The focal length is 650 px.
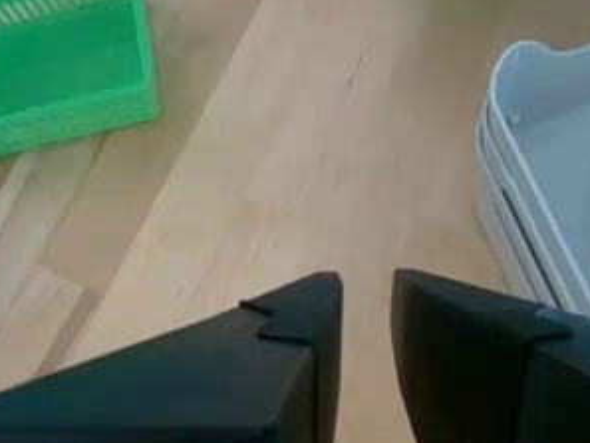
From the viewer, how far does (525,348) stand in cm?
6.2

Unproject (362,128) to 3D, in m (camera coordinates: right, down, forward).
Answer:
(0.038, -0.053, 0.361)

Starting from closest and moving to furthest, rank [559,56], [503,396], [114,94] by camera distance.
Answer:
[503,396]
[559,56]
[114,94]

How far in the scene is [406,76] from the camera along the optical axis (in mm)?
365

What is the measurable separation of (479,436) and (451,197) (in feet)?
0.911

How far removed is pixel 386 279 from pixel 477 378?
0.263 metres

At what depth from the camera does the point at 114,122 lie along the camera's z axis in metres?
0.370

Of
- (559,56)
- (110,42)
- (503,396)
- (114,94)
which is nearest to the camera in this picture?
(503,396)

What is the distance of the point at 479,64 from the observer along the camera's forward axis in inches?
14.21

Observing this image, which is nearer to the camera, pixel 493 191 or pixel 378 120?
pixel 493 191

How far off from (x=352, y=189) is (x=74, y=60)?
19.7 centimetres

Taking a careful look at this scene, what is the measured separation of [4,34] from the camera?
41.5 cm

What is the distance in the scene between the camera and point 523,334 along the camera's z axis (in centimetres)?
6.4

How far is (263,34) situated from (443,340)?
33.6cm

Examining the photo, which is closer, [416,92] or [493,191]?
[493,191]

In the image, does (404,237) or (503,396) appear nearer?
(503,396)

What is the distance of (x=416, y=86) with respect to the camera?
363 mm

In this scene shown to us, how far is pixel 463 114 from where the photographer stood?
354mm

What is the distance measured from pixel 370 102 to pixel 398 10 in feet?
0.205

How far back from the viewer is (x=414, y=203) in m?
0.343

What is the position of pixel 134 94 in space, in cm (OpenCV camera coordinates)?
(-8.4, -6.7, 33.4)

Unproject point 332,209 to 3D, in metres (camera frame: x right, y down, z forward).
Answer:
(0.021, -0.007, 0.350)

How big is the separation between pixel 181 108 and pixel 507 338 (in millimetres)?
339
